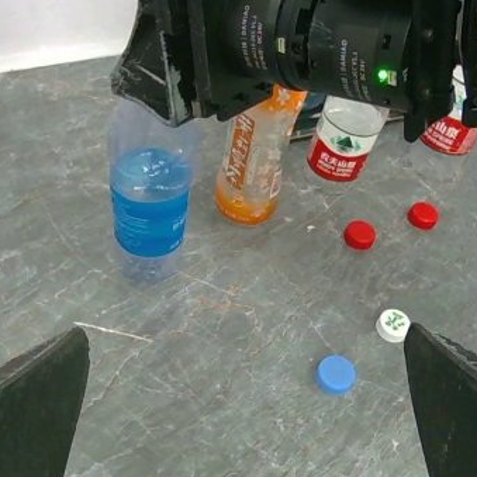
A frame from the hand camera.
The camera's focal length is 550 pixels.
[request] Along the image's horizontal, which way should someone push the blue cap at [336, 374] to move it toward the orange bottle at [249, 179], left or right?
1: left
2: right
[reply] 1
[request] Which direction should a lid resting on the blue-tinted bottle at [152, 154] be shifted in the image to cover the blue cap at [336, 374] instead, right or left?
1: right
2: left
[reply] 1
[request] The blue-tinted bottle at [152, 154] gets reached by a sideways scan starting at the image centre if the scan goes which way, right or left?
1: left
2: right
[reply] 1
